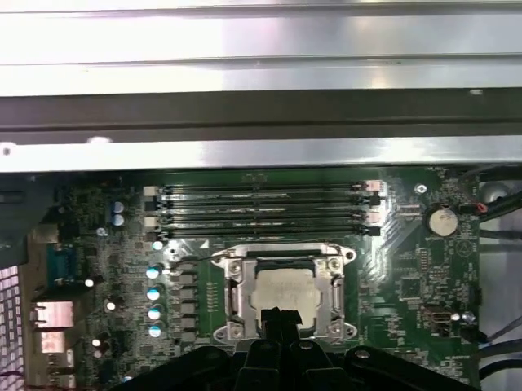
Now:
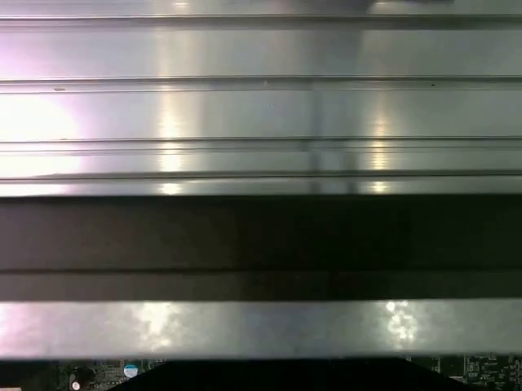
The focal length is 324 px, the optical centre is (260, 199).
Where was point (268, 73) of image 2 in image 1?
[260, 54]
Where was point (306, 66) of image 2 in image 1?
[291, 48]
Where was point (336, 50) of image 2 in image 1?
[316, 34]
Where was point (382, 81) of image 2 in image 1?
[355, 60]
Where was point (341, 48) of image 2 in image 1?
[320, 32]
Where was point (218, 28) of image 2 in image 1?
[218, 17]
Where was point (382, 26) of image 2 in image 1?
[354, 13]
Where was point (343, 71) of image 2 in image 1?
[323, 51]
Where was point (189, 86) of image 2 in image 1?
[194, 66]
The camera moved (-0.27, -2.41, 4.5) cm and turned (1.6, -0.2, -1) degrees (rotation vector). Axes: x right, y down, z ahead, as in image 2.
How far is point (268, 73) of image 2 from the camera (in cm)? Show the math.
Same point in image 1: (260, 54)
Lens distortion: small
Without the rotation = (260, 54) rotated by (-1.6, 0.2, 1) degrees = (264, 65)
Parallax in y = 65 - 73 = -8 px, too small to triangulate
Depth by eye ≈ 21.2 cm
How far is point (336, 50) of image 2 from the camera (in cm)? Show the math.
Same point in image 1: (316, 34)
Lens distortion: small
Without the rotation = (316, 34) rotated by (-1.6, 0.2, 1) degrees = (319, 46)
Parallax in x = 319 - 336 = -17 px
Pixels from centre = 319 - 260 = 59 px
Depth = (focal length * move right - pixels from centre * move ahead) / parallax = (324 * (-0.27) - 59 * 4.5) / (-17) = (-87.48 - 265.5) / (-17) = -352.98 / (-17) = 20.8 cm
